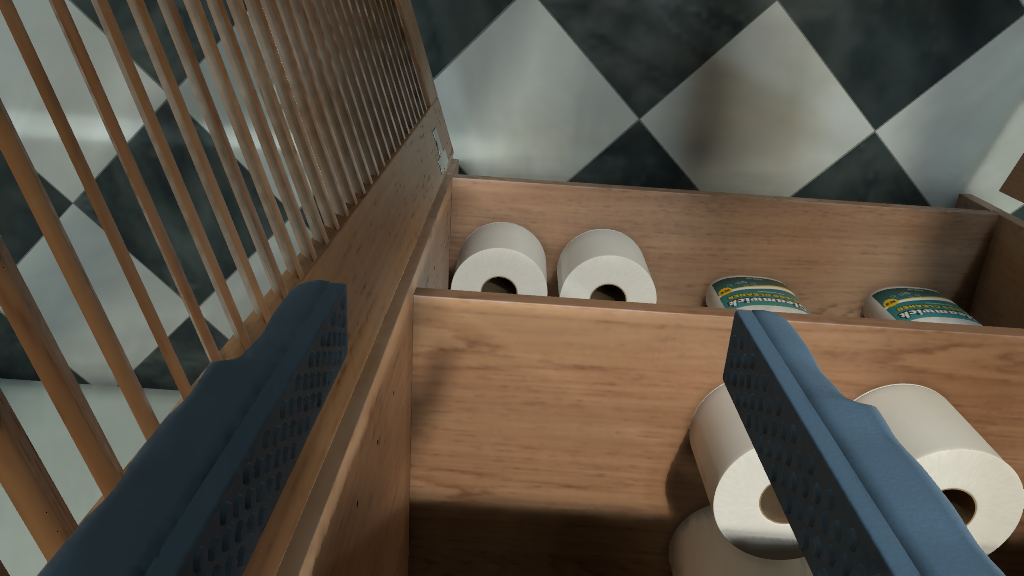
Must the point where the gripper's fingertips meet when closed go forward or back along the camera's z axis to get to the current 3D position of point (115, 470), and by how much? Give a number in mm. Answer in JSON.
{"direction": "forward", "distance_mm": 58}

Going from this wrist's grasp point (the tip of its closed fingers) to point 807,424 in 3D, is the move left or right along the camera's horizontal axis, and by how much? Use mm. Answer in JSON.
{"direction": "right", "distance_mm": 41}

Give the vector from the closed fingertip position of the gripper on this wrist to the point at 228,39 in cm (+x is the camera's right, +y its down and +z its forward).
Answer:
(-14.0, -12.7, 20.4)

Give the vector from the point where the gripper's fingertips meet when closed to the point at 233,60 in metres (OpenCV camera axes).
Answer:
(-0.141, -0.120, 0.214)

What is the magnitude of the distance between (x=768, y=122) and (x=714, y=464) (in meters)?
0.567

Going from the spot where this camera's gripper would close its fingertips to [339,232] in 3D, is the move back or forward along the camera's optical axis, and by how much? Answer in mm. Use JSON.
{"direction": "forward", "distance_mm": 287}

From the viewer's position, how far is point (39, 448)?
102.9 centimetres

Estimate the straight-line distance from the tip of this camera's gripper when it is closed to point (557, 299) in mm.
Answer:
483

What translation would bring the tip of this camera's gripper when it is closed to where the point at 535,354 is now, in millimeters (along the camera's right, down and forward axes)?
(14, 46, 489)

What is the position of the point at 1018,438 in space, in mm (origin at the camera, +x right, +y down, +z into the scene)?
(436, 130, 676)

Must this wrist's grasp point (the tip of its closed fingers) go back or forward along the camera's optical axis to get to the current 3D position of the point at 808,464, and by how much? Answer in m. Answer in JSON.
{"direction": "back", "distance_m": 0.050}

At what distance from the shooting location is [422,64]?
0.871 m

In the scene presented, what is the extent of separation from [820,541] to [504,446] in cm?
59.0

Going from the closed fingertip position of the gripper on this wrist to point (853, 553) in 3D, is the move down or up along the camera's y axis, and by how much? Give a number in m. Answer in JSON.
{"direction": "down", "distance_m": 0.026}

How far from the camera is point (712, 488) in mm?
595

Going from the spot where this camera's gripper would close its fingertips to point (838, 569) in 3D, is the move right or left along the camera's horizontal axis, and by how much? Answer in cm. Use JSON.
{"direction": "right", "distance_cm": 3.8}

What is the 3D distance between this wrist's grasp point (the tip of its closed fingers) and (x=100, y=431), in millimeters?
146

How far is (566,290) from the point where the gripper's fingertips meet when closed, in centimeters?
73.1

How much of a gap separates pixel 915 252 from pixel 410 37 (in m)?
0.661

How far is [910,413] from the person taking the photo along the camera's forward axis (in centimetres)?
61.8
